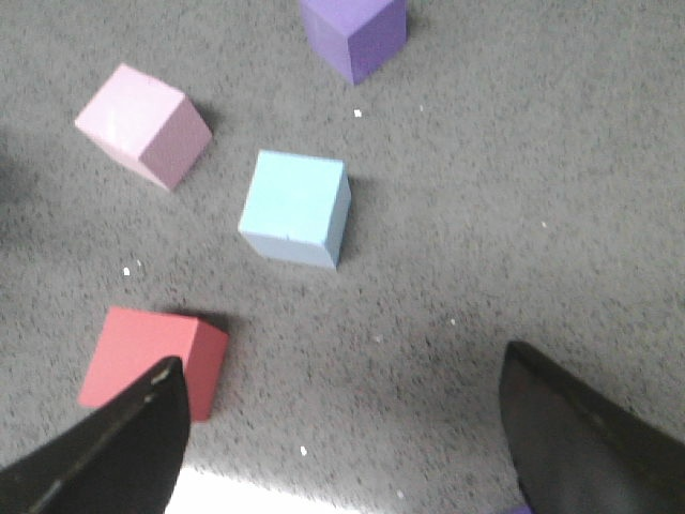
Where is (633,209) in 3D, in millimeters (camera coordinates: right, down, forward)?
(210, -25, 380)

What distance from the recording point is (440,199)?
39.9 centimetres

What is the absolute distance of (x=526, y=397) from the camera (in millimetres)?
102

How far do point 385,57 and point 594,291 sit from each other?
9.58 inches

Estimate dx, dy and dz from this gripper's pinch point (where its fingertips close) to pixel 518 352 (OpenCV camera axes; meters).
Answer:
(0.034, -0.010, -0.008)

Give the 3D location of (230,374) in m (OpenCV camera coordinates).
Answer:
(-0.077, 0.091, 0.373)

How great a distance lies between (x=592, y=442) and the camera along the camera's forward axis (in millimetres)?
79

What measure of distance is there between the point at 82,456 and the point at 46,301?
1.248 feet

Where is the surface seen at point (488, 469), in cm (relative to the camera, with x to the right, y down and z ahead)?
(9.4, 14.2, 33.6)

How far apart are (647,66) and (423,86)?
0.173m

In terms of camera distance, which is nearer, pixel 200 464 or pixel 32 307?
pixel 200 464

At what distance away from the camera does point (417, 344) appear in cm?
36.6

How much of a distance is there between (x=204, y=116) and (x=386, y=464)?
0.307m

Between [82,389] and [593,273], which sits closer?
[82,389]

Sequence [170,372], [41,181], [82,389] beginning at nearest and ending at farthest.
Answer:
[170,372], [82,389], [41,181]

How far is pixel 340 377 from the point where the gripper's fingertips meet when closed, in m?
0.255

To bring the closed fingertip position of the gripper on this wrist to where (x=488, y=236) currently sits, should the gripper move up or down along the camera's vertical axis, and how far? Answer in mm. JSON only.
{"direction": "up", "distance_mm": 38}

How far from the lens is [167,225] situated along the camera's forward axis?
0.417 meters

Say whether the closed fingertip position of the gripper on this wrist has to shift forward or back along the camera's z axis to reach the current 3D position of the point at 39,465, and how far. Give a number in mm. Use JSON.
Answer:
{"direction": "back", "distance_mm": 41}

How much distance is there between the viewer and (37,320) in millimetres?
403

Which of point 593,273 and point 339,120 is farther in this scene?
point 339,120

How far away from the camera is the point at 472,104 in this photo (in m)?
0.423

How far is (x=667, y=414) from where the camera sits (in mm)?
334

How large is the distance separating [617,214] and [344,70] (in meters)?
0.235

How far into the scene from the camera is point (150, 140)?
37.3 cm

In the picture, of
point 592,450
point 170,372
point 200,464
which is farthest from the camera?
point 200,464

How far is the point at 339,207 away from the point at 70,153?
9.83 inches
